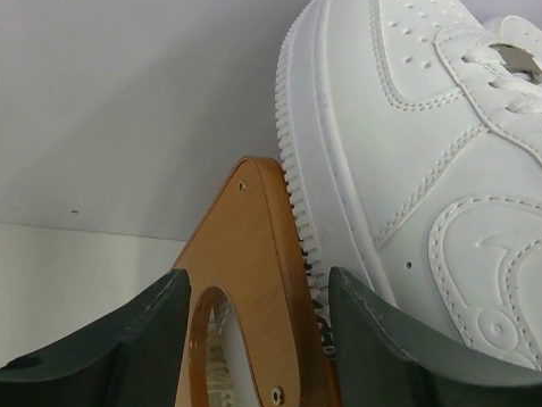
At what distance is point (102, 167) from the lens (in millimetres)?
365

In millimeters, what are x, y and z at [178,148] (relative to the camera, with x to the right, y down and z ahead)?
(-74, -44, 356)

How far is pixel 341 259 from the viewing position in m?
0.150

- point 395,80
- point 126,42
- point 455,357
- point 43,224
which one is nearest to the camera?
point 455,357

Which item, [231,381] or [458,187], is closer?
[458,187]

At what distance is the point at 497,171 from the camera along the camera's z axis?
12.3cm

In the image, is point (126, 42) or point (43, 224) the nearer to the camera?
point (126, 42)

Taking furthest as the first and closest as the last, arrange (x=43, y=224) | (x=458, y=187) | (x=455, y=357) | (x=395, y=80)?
(x=43, y=224) > (x=395, y=80) > (x=458, y=187) > (x=455, y=357)

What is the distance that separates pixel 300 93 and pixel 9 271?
35.6 cm

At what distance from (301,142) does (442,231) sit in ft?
0.209

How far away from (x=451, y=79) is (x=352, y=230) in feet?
0.184

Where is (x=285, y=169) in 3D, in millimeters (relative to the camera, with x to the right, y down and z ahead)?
(6, -13, 176)

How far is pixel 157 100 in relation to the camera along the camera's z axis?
308mm

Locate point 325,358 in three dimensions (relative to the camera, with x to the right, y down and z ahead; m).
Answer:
(0.019, 0.053, 0.150)

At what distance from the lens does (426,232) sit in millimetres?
128

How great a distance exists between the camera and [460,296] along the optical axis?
0.385 ft

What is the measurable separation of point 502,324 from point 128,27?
0.787 ft

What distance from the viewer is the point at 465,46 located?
14.7 cm

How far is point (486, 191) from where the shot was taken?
0.122 m

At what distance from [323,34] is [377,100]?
40 mm

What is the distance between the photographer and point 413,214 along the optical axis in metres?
0.133

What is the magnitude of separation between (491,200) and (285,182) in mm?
81
